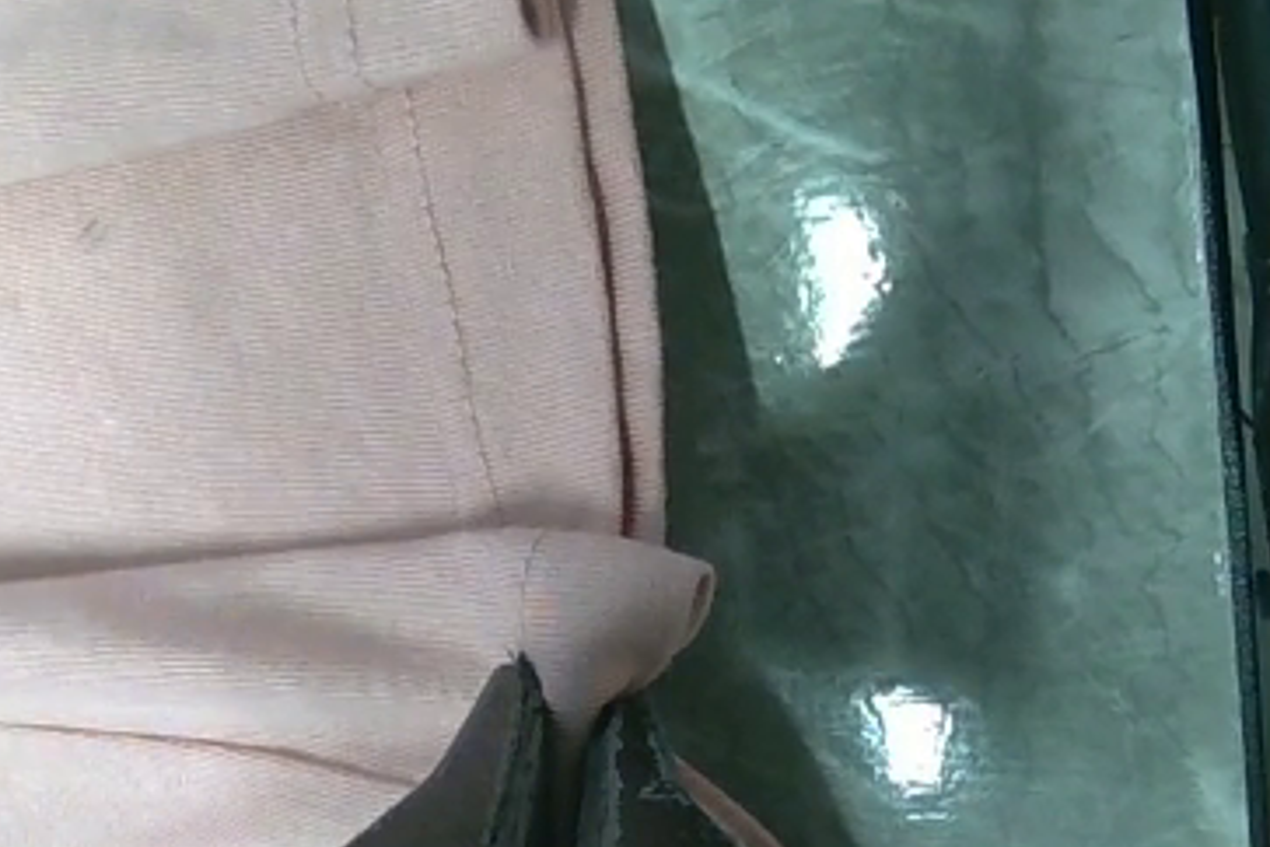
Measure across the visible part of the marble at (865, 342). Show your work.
Physical span ≈ 5.6 cm
Endpoints: (669, 360), (1209, 313)
Span in the image = √((1209 - 669)² + (360 - 313)²) = 542 px
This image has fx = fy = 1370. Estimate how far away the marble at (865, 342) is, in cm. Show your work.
Distance = focal length · physical span / span in the image = 1370 · 5.6 / 542 = 14.2 cm
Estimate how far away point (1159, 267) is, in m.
0.134
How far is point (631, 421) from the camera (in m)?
0.152
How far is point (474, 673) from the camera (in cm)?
16.3
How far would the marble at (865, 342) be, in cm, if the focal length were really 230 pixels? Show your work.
Distance = focal length · physical span / span in the image = 230 · 5.6 / 542 = 2.4 cm
